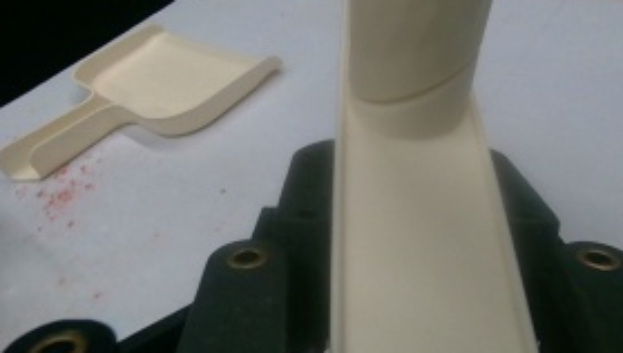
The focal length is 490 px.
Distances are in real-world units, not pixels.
Query: Distance, the spot at (289, 224) to the spot at (528, 338)? Reply in plain English.
Result: distance from the spot at (289, 224) to the spot at (528, 338) is roughly 4.1 centimeters
Query: how far away is the spot at (311, 81) from the camera in this shot
Reply in plain English.
Result: The camera sees the spot at (311, 81) at a depth of 35.2 centimeters.
Query: Report the depth value at the dustpan at (150, 92). Reply in plain English.
Result: The depth at the dustpan at (150, 92) is 40.1 centimeters.
